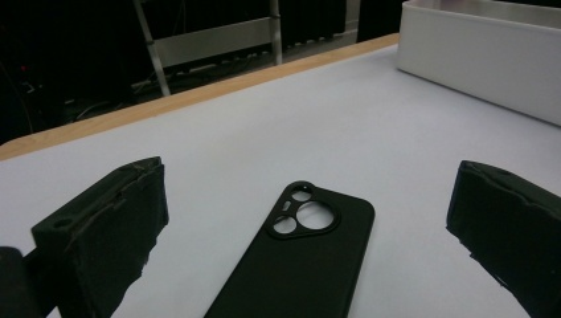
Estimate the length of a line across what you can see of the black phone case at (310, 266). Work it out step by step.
True span: about 7.5 cm
Edge pixels: (249, 247), (356, 280)
Span in the image = sqrt((356 - 249)^2 + (280 - 247)^2) = 112 px
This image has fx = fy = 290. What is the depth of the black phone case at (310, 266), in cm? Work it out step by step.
Depth = focal length * true span / span in the image = 290 * 7.5 / 112 = 19.4 cm
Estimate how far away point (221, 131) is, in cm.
34.4
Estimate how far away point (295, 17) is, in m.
2.34
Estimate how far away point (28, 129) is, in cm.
111.9
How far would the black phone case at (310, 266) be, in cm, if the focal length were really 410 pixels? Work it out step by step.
Depth = focal length * true span / span in the image = 410 * 7.5 / 112 = 27.5 cm
